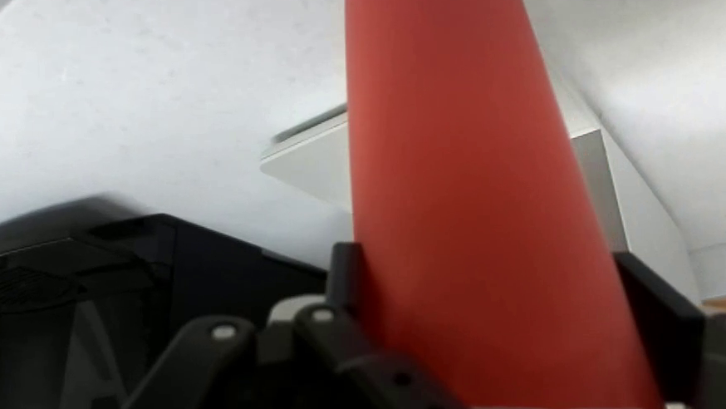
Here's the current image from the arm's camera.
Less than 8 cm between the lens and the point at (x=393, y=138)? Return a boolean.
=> False
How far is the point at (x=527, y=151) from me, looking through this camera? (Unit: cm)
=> 15.2
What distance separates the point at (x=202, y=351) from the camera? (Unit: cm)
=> 10.8
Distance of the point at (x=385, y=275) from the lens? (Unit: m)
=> 0.144
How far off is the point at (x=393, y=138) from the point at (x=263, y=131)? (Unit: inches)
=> 8.7
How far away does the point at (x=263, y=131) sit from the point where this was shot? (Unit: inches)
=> 14.6
